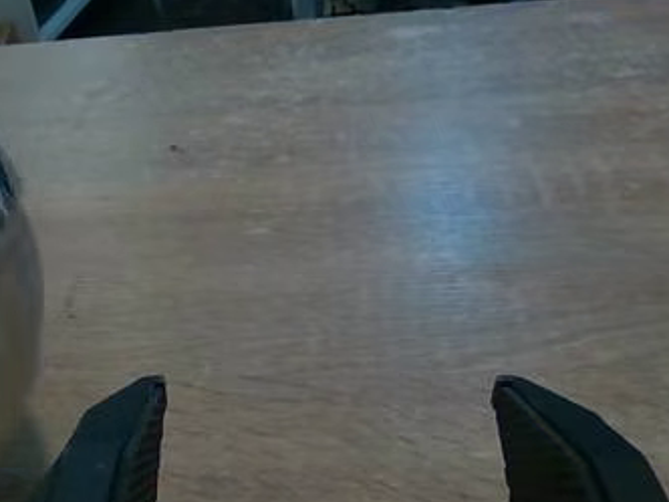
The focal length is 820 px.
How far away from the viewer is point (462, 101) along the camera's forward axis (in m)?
0.365

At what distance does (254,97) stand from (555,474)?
32.0 centimetres

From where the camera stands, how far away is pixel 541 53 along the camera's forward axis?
0.400m

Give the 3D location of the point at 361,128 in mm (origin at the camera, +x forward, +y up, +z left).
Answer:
(353, 51, -10)

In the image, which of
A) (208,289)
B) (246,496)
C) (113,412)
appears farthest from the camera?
(208,289)

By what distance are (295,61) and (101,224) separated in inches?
6.23

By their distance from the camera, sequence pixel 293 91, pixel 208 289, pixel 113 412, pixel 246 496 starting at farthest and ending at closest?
1. pixel 293 91
2. pixel 208 289
3. pixel 246 496
4. pixel 113 412

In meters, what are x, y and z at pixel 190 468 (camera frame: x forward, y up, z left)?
(0.201, -0.054, 0.036)

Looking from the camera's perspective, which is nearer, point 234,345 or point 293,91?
point 234,345

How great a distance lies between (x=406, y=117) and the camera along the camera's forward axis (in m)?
0.357

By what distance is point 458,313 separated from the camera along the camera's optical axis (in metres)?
0.246

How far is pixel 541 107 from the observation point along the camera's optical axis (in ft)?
1.160

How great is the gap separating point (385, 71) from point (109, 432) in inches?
13.16

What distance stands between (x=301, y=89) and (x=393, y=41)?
68mm

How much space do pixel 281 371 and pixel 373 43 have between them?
9.70 inches

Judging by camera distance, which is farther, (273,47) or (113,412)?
(273,47)

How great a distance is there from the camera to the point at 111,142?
1.186ft

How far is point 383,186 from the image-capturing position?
31.1 cm

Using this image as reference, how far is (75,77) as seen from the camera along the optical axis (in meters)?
0.428

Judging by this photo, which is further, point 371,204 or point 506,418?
point 371,204

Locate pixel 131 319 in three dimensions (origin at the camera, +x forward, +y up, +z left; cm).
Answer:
(25.4, -2.2, 6.4)

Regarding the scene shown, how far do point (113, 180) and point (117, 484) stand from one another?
0.267 m

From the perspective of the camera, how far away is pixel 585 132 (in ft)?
1.095
